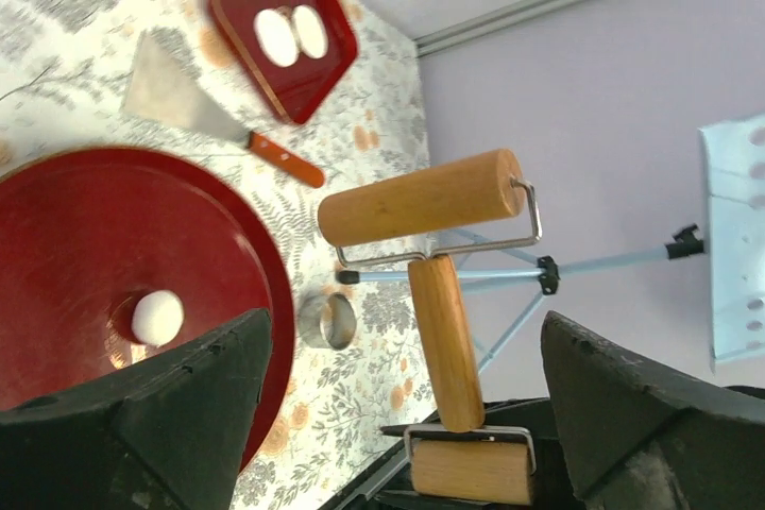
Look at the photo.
To slide the spatula at (166, 98) away from the centre of the photo, which side of it should you push on, right or left?
Right.

Which side of the image centre has room free of the round plate at (106, 225), right or left?
Right.

If the round plate at (106, 225) were knocked straight sideways toward the closer of the photo's left and right edges, which edge would it head for, right or left?
Left.

